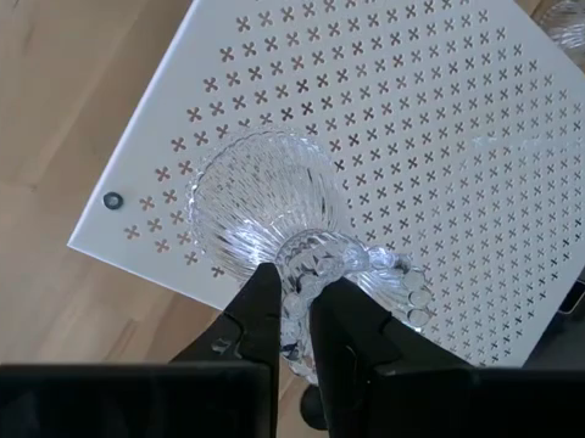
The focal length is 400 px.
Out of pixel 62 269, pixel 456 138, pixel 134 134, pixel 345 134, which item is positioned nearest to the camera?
pixel 134 134

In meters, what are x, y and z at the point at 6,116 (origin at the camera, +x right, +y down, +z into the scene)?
(-0.220, -0.080, 0.284)

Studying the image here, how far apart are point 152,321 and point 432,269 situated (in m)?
0.250

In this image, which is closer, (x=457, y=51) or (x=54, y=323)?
(x=457, y=51)

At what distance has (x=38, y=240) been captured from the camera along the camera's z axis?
31.0cm

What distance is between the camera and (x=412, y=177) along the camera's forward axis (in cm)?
23.9

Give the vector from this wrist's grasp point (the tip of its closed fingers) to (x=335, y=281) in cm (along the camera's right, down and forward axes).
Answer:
(1.0, -0.5, -1.6)

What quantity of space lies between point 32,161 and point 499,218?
0.346 metres

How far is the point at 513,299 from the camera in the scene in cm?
29.2

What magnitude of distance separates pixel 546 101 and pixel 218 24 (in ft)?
0.693

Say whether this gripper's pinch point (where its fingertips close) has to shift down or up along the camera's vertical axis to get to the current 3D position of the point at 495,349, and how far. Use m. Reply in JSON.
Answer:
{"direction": "down", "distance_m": 0.075}

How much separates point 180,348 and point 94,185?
17.5cm

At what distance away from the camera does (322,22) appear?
7.84 inches

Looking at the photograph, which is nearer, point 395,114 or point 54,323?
point 395,114

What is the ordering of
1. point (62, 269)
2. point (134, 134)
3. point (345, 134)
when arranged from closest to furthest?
point (134, 134), point (345, 134), point (62, 269)

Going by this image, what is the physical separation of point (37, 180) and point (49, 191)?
0.040ft

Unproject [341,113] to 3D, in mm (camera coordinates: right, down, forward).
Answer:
(26, -56, 214)

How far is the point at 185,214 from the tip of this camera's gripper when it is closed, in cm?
10.3

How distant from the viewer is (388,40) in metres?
0.214

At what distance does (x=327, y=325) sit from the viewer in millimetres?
78

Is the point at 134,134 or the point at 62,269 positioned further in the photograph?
the point at 62,269

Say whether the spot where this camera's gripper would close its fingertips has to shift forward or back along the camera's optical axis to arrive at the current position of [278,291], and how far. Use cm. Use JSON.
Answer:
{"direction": "back", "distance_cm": 2.2}

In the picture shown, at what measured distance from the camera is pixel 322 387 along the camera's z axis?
8.4 cm

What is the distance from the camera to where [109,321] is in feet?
1.130

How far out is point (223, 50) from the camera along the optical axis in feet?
0.606

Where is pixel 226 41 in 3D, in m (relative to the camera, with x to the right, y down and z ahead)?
(-0.032, -0.084, 0.184)

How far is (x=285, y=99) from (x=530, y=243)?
203 millimetres
